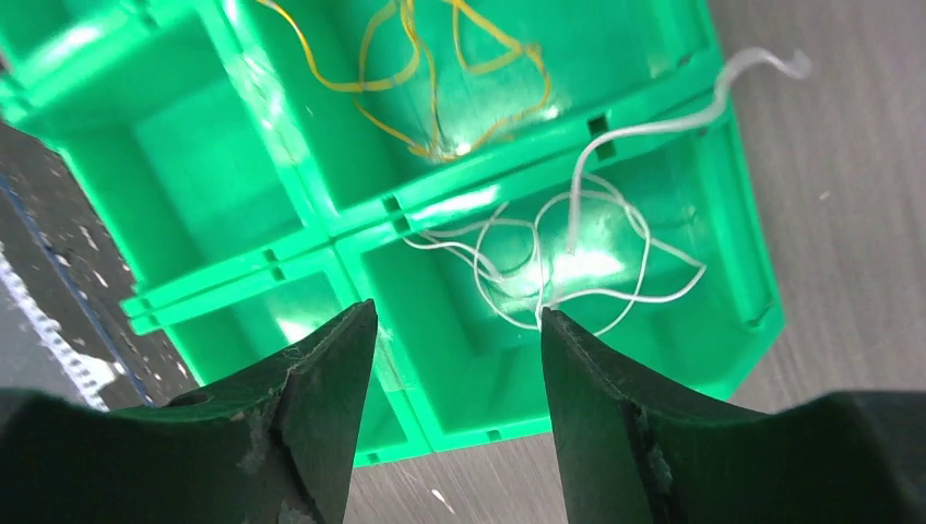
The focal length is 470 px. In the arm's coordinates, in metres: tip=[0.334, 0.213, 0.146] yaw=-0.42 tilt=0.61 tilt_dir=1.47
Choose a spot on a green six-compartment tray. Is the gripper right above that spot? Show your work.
Green six-compartment tray: pixel (259, 197)
Going straight down, the gripper lands at: (508, 225)
Offset right in the image: about -0.162 m
Offset up in the image: about 0.009 m
Image right, in the arm's axes = (cos(yaw), sin(yaw)) = (cos(-0.42), sin(-0.42)) = (0.913, -0.408)
Image up, in the arm's axes = (-sin(yaw), cos(yaw)) = (0.408, 0.913)
Move = offset right * image right + offset up * image up = -0.162 * (0.913, -0.408) + 0.009 * (0.408, 0.913) = (-0.144, 0.074) m
Goal = tip + move = (0.334, 0.213) + (-0.144, 0.074) = (0.190, 0.287) m
Distance to move = sqrt((-0.144)^2 + 0.074^2) = 0.162 m
Lined up (within 0.02 m)? 0.162 >= 0.02, so no
